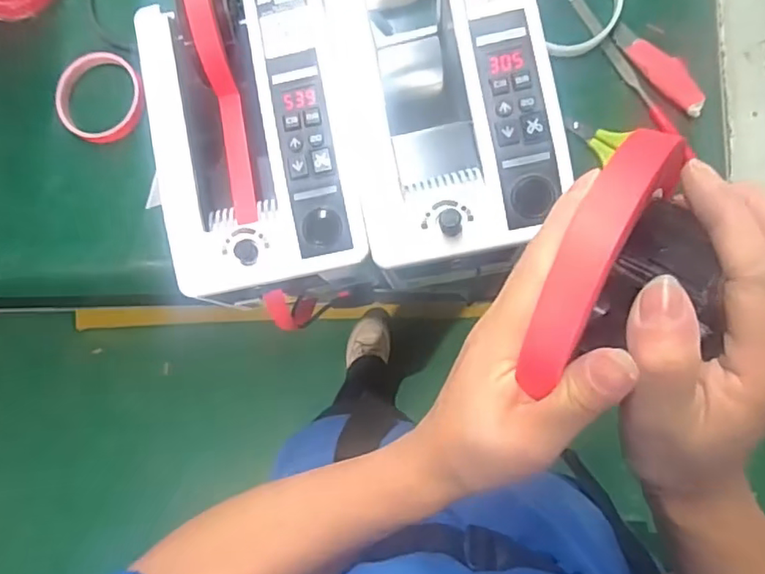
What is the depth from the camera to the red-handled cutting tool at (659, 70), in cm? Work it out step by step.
Edge pixels: (619, 25), (702, 108)
Physical size parallel to the image plane ≈ 9.9 cm
Size in pixels = √((702 − 619)² + (108 − 25)²) = 117 px
Focal length ≈ 570 px
Depth = focal length × physical size / size in pixels = 570 × 9.9 / 117 = 48.2 cm
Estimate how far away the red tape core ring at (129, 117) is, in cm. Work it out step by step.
Edge pixels: (99, 51), (99, 144)
Physical size parallel to the image plane ≈ 9.0 cm
Size in pixels = 144 − 51 = 93 px
Depth = focal length × physical size / size in pixels = 570 × 9.0 / 93 = 55.2 cm
